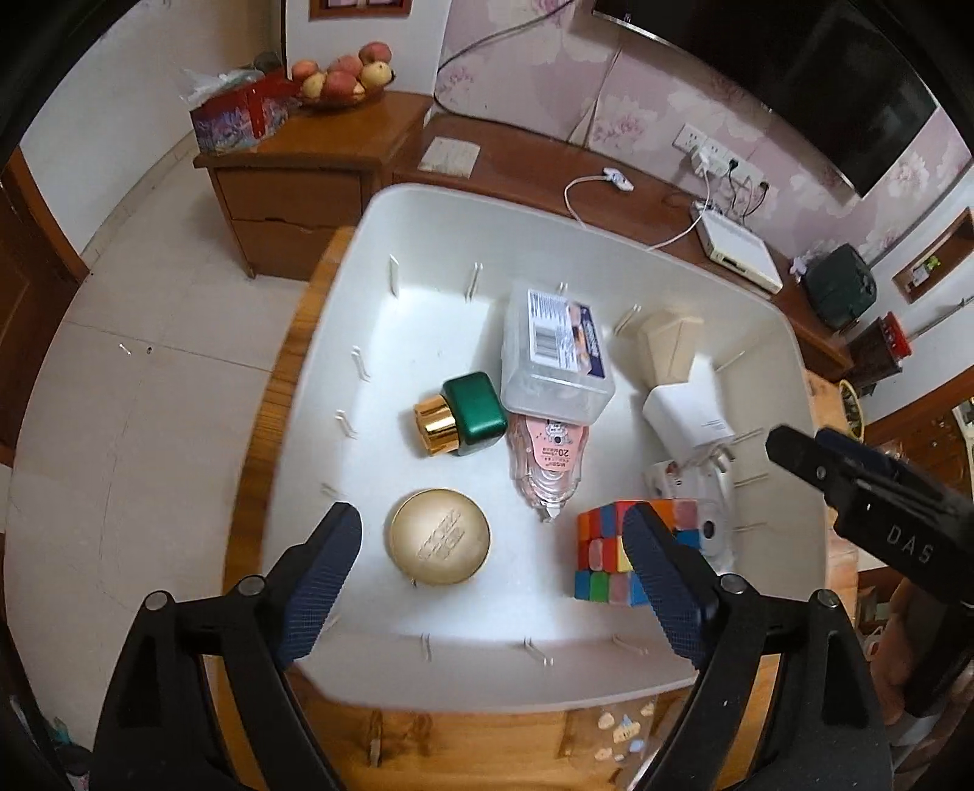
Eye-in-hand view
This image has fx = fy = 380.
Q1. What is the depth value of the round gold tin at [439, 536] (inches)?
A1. Around 7 in

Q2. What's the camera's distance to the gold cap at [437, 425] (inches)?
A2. Around 7 in

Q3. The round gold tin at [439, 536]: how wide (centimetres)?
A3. Around 6 cm

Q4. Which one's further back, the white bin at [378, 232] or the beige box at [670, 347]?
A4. The beige box

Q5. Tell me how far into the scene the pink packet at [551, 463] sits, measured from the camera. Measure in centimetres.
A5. Around 21 cm

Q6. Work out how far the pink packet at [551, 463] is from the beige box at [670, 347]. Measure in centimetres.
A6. Around 11 cm

